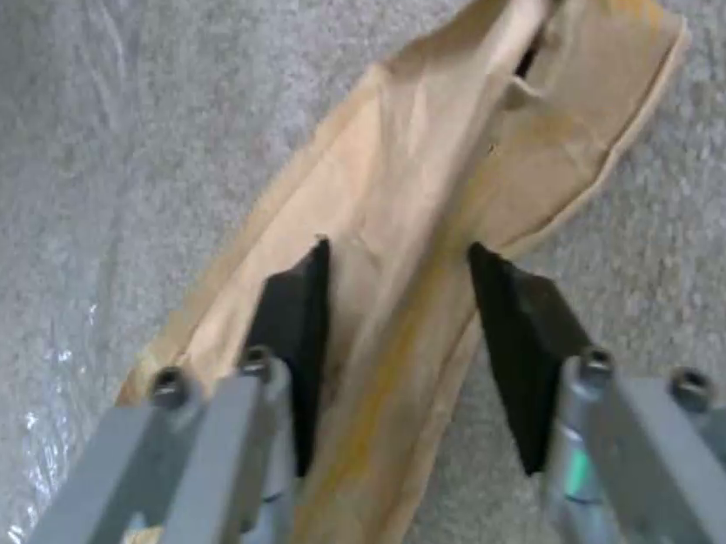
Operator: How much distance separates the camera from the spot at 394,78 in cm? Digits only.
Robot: 14.3
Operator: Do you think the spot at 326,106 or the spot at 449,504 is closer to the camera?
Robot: spot at 449,504
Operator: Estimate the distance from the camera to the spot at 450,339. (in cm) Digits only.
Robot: 13.8
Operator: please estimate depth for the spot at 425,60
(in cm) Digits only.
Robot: 13.8
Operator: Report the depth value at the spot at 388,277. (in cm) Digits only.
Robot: 12.6
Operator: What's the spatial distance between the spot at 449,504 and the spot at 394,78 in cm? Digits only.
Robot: 11.3
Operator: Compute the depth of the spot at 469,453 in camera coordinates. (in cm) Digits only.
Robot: 14.7
